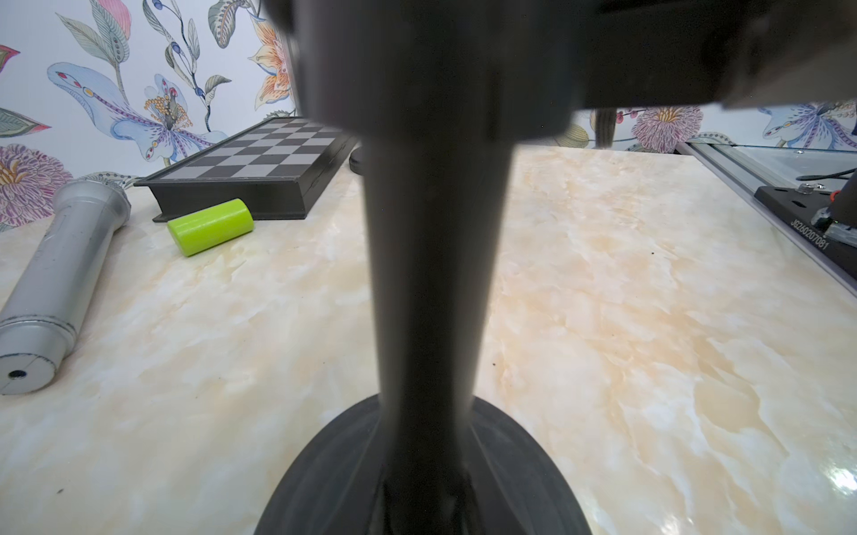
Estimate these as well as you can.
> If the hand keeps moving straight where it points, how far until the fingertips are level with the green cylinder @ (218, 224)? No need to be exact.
0.18 m
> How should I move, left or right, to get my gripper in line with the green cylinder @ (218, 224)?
left
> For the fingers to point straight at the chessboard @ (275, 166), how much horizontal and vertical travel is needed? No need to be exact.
left 0.16 m / up 0.03 m
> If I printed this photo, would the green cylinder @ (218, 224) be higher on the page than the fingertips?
yes
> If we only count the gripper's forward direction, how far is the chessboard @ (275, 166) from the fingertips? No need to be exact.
0.28 m
